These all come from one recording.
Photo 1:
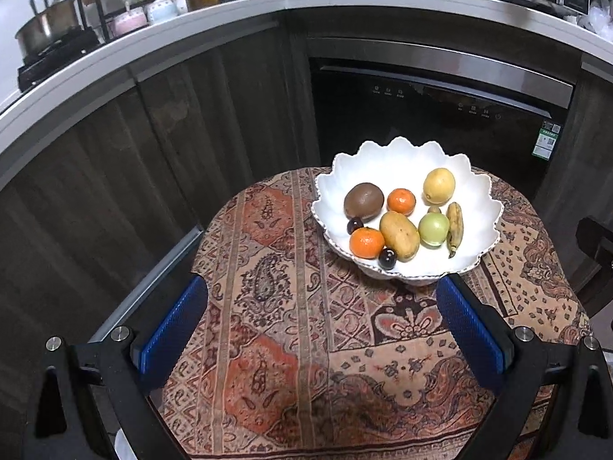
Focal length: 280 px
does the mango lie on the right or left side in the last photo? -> Right.
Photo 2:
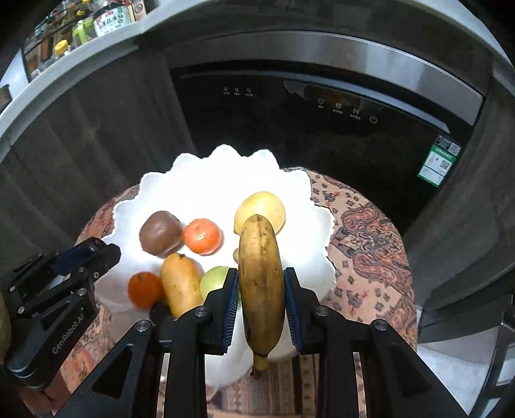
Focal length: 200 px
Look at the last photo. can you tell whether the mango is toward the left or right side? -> Left.
